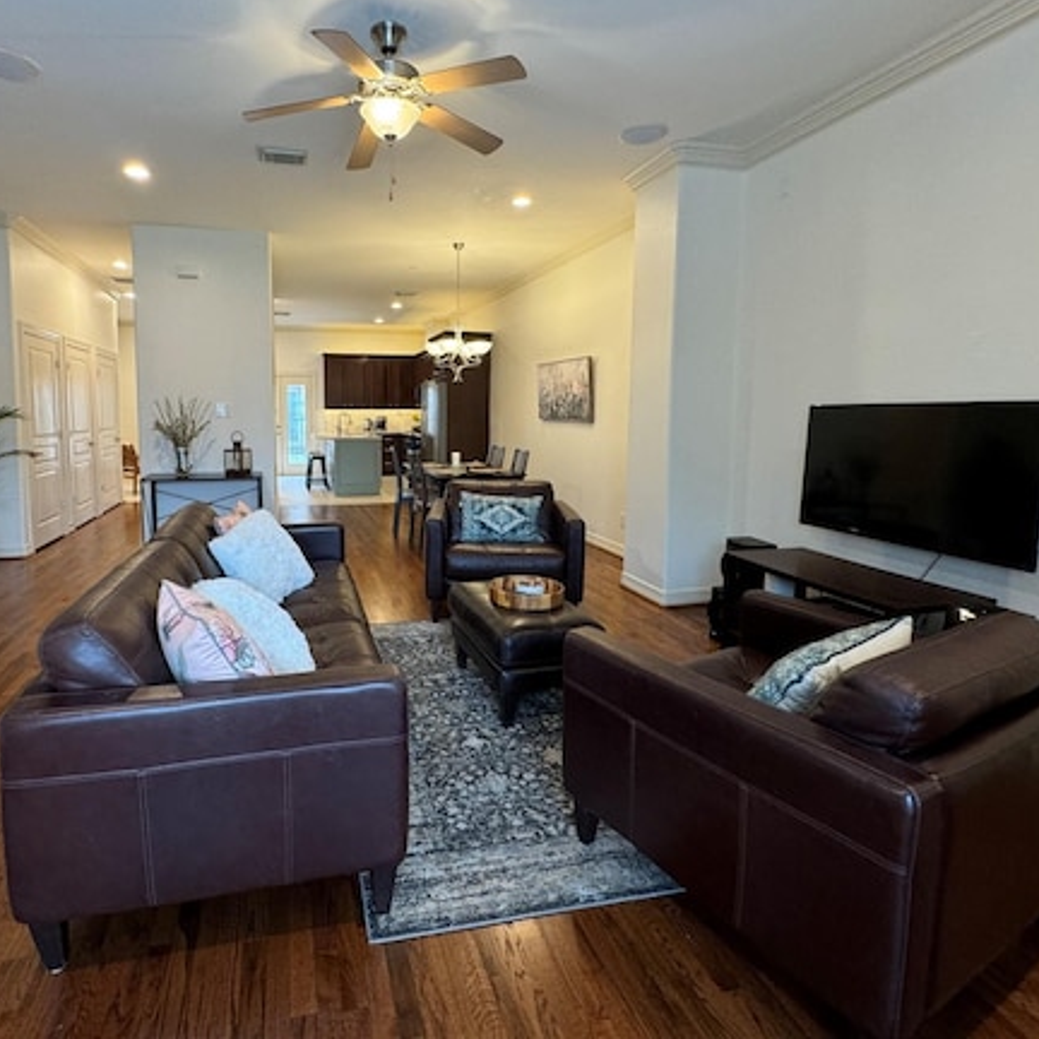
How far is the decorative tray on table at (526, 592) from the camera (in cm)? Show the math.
Edges: (489, 594), (563, 594)
Real size ≈ 33.2 cm
Apparent size = 563 - 489 = 74 px
Focal length ≈ 640 px
Distance = focal length × real size / apparent size = 640 × 33.2 / 74 = 287.1 cm
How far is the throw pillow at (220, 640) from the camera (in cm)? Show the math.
Edges: (164, 660), (266, 661)
Real size ≈ 26.4 cm
Apparent size = √((266 - 164)² + (661 - 660)²) = 102 px
Distance = focal length × real size / apparent size = 640 × 26.4 / 102 = 165.6 cm
